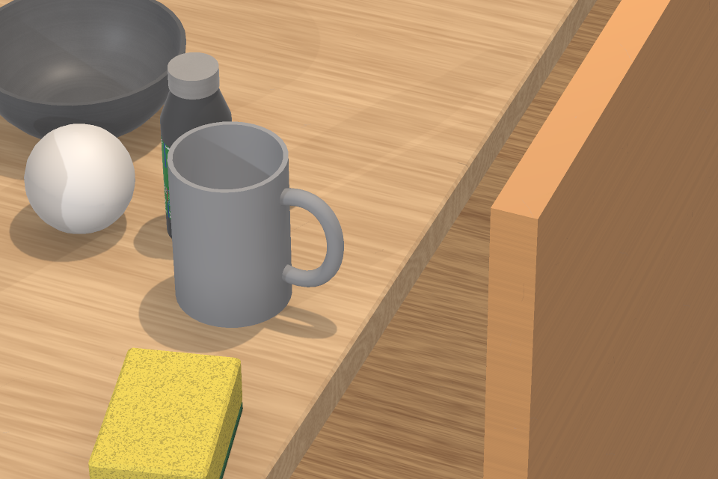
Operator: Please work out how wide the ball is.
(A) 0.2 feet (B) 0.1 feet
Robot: (A)
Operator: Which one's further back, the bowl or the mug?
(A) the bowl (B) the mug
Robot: (A)
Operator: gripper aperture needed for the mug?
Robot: 0.3 feet
